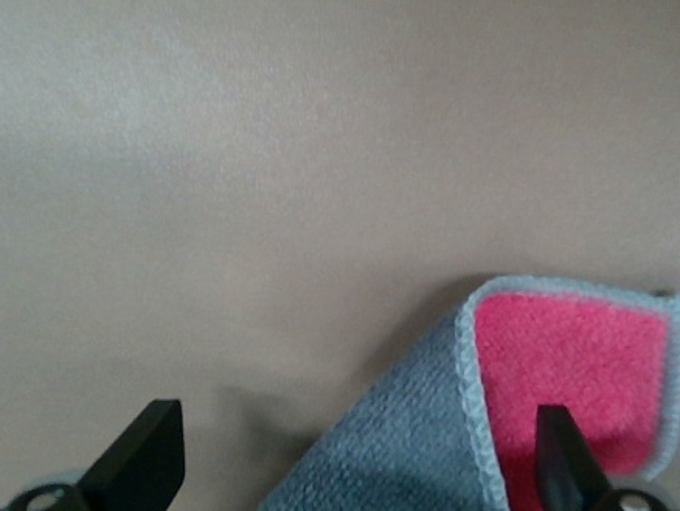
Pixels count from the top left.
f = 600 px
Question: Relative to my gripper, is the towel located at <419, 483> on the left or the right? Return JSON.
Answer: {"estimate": "right"}

